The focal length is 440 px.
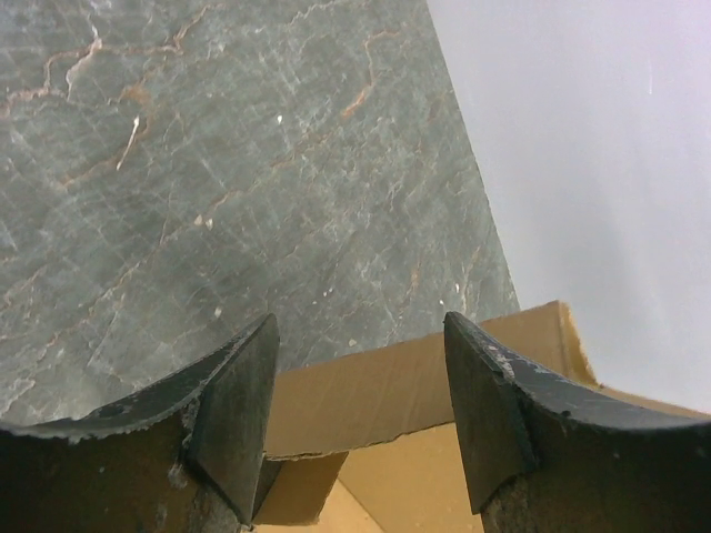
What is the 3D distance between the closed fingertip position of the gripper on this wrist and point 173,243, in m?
0.14

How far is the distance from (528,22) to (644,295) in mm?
412

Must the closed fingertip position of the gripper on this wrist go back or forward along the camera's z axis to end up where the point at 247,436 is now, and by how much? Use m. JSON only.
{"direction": "back", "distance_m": 0.042}

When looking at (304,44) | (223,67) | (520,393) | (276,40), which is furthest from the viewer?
(304,44)

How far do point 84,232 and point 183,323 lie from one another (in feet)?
0.21

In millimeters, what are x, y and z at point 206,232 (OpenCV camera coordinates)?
(-91, -19, 252)

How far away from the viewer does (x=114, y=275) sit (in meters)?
0.21

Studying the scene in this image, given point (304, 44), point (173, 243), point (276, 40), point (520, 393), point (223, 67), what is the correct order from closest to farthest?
point (520, 393) < point (173, 243) < point (223, 67) < point (276, 40) < point (304, 44)

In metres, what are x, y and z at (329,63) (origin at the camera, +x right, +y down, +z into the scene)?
(-0.029, -0.177, 0.378)

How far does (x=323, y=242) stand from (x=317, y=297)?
4.4 cm

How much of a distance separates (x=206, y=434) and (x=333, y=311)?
250 mm

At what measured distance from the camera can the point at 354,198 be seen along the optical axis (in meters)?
0.38

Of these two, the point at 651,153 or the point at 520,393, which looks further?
the point at 651,153

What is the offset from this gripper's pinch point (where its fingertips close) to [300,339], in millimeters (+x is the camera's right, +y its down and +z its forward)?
(-40, 31, 148)

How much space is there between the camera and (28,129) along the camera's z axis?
18.8 centimetres

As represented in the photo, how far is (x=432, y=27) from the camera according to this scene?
58.5 cm

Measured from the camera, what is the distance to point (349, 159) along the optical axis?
14.91 inches

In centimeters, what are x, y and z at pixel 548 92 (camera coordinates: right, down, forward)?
(25.2, -23.4, 58.2)

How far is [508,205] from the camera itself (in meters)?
0.66

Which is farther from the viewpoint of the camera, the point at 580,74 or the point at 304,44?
the point at 580,74

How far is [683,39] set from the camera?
49.4 centimetres

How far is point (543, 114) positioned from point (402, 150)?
0.867ft

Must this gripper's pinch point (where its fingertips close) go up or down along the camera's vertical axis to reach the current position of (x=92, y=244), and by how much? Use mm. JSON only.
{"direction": "up", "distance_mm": 29}

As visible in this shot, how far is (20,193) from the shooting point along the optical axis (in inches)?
7.18

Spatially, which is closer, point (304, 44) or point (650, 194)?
point (304, 44)

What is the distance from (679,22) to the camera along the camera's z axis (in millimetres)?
491

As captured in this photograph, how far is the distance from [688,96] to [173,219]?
0.59m
